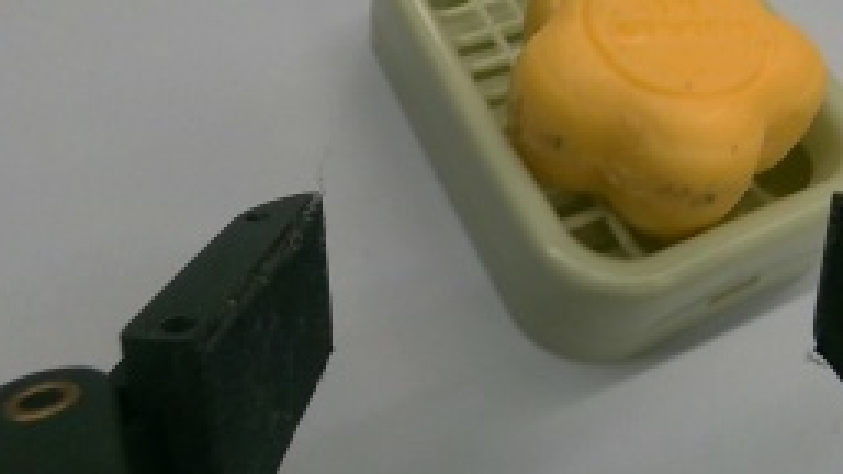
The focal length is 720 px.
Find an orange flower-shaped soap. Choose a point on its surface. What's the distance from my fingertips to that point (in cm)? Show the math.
Where the fingertips would meet: pixel (558, 245), depth ≈ 11.4 cm
Orange flower-shaped soap: pixel (670, 80), depth ≈ 13.2 cm
Ahead = object depth − fingertip depth = 13.2 − 11.4 = 1.8 cm
Right of the fingertips ≈ 2.2 cm
Down from the fingertips ≈ -2.9 cm
Straight-line distance = √(ahead² + right² + down²) = √(1.8² + 2.2² + (-2.9)²) = 4.1 cm
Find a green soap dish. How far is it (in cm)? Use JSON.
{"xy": [600, 288], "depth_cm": 13.3}
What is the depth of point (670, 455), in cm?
14.7
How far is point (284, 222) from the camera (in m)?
0.087
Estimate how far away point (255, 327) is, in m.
0.074
